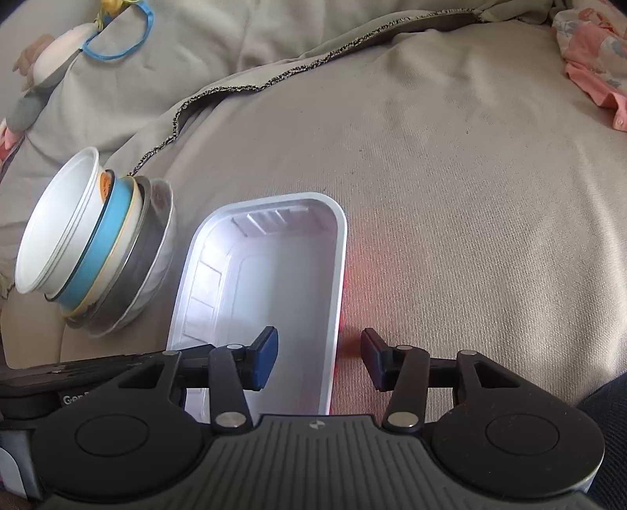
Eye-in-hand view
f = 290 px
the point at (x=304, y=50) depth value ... 405 mm
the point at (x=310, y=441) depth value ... 51 mm
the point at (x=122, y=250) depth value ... 195 mm
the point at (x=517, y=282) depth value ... 140 mm
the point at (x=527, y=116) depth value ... 183 mm
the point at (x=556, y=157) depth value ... 158 mm
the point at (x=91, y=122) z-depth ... 418 mm
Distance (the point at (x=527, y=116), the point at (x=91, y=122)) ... 720 mm
